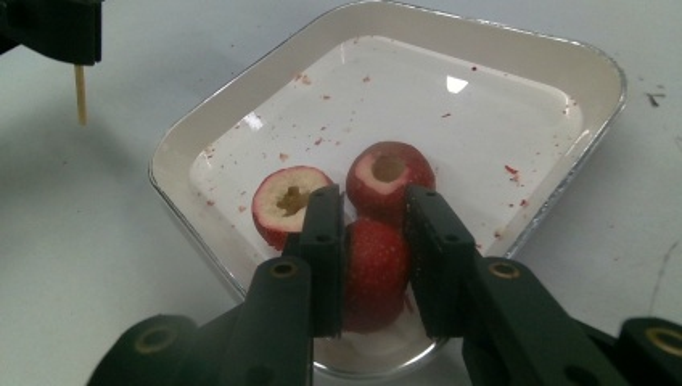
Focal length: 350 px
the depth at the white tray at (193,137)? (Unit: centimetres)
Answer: 17.2 cm.
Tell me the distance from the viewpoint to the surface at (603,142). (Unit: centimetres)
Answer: 12.5 cm.
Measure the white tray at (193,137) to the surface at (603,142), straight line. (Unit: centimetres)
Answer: 17.4 cm.
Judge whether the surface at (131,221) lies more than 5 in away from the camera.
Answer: Yes.
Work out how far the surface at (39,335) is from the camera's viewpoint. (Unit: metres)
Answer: 0.137 m.
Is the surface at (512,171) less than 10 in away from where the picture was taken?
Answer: Yes.
